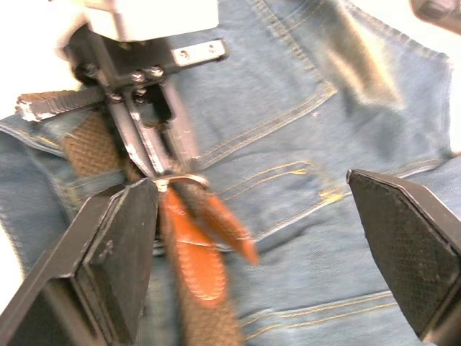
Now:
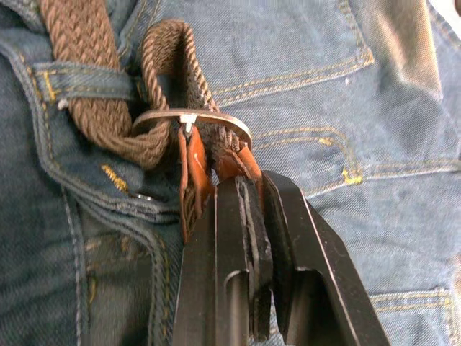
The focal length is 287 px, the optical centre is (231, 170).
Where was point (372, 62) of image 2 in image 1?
[335, 92]
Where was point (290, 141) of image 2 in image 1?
[267, 180]
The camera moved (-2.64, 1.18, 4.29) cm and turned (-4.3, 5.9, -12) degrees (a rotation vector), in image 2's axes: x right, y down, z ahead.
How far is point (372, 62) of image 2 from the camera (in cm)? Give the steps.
In image 1: (335, 92)
Lens distortion: small
Without the rotation = (335, 92) rotated by (4.3, -5.9, 12) degrees = (320, 92)
Disparity in x = 320 - 372 = -52 px
Pixels from centre = 320 - 231 = 89 px
Depth = (focal length × move right - pixels from centre × move ahead) / disparity = (287 × (-2.64) - 89 × 4.29) / (-52) = (-757.68 - 381.81) / (-52) = -1139.49 / (-52) = 21.9 cm
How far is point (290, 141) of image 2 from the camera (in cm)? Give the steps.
In image 1: (267, 180)
Lens distortion: small
Without the rotation = (267, 180) rotated by (4.3, -5.9, 12) degrees = (237, 163)
Disparity in x = 237 - 290 = -53 px
Pixels from centre = 237 - 231 = 6 px
Depth = (focal length × move right - pixels from centre × move ahead) / disparity = (287 × (-2.64) - 6 × 4.29) / (-53) = (-757.68 - 25.74) / (-53) = -783.42 / (-53) = 14.8 cm
